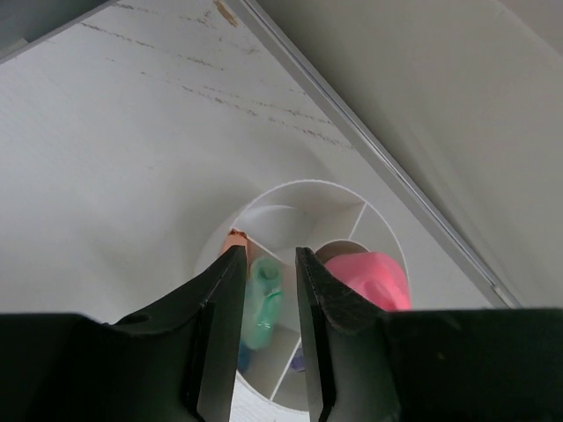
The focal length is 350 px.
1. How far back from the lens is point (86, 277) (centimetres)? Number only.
25
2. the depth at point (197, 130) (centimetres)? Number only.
31
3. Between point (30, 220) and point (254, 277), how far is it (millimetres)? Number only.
171
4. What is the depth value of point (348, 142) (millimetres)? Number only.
379
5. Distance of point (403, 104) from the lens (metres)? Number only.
0.37
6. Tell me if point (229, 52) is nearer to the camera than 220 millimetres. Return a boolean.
False
